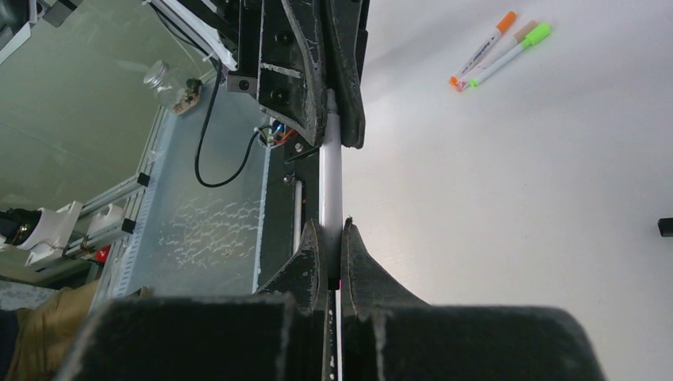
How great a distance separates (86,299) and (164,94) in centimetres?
52.7

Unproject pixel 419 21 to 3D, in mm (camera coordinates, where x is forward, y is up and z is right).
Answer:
(549, 272, 129)

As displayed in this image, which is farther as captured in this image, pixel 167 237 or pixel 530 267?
pixel 167 237

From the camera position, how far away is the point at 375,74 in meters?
0.55

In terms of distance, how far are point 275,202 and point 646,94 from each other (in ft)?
1.50

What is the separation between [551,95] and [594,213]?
0.14m

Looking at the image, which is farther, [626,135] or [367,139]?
[367,139]

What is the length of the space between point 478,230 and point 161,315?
35.7cm

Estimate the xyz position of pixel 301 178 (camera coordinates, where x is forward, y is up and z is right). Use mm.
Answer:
(529, 18, -58)

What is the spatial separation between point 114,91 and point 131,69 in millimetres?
180

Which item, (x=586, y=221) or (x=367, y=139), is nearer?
(x=586, y=221)

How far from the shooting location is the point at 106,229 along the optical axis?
2.531 feet

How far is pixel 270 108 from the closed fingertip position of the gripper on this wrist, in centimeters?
7.8

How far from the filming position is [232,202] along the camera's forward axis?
1.945 ft

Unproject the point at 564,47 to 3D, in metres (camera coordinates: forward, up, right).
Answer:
(0.391, 0.165, 0.260)

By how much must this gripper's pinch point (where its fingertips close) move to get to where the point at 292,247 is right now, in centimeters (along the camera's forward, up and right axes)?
(32.2, -6.1, -6.3)

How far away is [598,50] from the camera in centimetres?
36.9

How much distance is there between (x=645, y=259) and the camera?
26.9 centimetres

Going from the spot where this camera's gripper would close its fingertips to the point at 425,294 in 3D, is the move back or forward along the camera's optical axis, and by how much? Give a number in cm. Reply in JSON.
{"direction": "forward", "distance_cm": 20.2}

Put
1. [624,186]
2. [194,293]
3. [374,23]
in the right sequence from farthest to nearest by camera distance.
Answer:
[374,23]
[194,293]
[624,186]

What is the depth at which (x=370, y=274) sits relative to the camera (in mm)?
90

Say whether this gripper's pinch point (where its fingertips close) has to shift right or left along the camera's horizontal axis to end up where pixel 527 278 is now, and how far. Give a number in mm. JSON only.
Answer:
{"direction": "right", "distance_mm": 172}

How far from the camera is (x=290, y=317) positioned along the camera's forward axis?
0.04 metres

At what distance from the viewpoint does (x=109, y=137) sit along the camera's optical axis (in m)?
2.02

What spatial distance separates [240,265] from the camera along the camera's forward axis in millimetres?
511

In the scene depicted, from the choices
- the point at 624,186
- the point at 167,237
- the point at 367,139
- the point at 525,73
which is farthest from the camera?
the point at 167,237

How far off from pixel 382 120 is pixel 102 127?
2091 mm
